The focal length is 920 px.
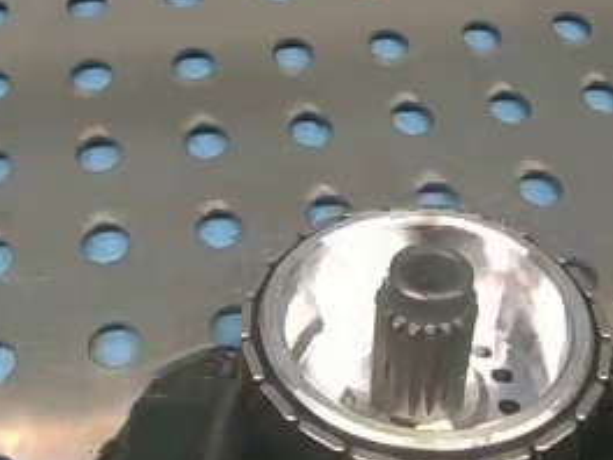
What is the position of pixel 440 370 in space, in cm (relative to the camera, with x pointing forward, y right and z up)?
(9.0, 1.3, -1.4)

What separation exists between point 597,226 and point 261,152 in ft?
0.171

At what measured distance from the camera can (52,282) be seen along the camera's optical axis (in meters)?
0.128

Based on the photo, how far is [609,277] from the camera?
0.132 meters

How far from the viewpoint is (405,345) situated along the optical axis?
8.9 cm

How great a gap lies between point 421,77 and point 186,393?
0.083m

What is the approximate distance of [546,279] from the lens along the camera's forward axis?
9.8 centimetres

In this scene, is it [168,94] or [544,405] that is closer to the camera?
[544,405]

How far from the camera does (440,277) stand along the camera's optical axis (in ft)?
0.298

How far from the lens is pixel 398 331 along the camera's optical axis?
0.295 feet

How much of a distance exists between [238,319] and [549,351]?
0.046m

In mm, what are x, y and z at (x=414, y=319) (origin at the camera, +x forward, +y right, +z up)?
(89, 10, -9)

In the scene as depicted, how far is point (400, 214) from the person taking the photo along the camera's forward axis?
10.4 centimetres

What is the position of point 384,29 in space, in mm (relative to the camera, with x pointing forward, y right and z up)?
(159, 13, 34)

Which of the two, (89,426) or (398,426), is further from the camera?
(89,426)

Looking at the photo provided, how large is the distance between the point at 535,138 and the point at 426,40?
0.026 meters

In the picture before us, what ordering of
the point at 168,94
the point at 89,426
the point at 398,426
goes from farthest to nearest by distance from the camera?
the point at 168,94, the point at 89,426, the point at 398,426

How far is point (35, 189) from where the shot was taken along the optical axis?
0.447 ft

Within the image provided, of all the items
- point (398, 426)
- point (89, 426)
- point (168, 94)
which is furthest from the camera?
point (168, 94)

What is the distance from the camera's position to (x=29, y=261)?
129 mm

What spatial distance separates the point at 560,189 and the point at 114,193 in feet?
0.222

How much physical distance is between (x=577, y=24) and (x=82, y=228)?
0.306 feet

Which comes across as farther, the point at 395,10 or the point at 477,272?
the point at 395,10
